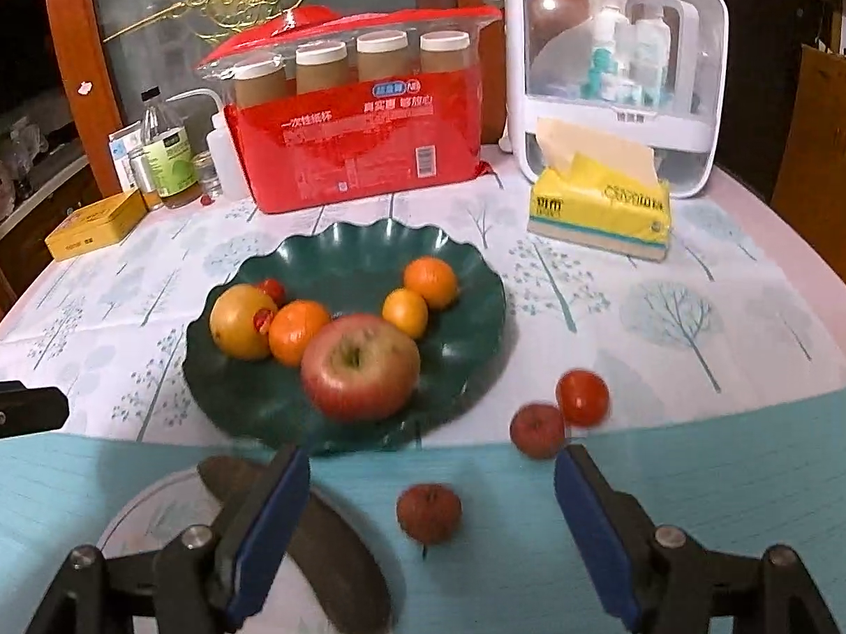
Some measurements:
[request] quick one: does the blackened banana move right or left to get to the white storage box at column 579, row 73?
(1) left
(2) right
[reply] (2)
[request] Choose right or left: which side of the tomato at column 583, row 394 is the blackened banana on in the image?
(1) left
(2) right
[reply] (1)
[request] Horizontally in the photo, is the path from the dark green wavy plate at column 346, row 268 to the white storage box at column 579, row 73 to the right or to the left?
(1) left
(2) right
[reply] (2)
[request] The white storage box at column 579, row 73 is where the red apple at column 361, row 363 has to end up. Which way does it move, left or right?
(1) left
(2) right
[reply] (2)
[request] From where the camera sits, is the blackened banana closer or farther than the dark green wavy plate at column 346, row 268?
(1) farther
(2) closer
[reply] (2)
[request] In the image, does the red apple appear up or down from the blackened banana?
(1) up
(2) down
[reply] (1)
[request] From the camera's point of view, does the tomato at column 583, row 394 need to move closer or farther to get to the dark green wavy plate at column 346, row 268?
(1) farther
(2) closer
[reply] (1)
[request] Is the 10 centimeters finger gap wide enough to fit the red apple?
(1) Yes
(2) No
[reply] (1)
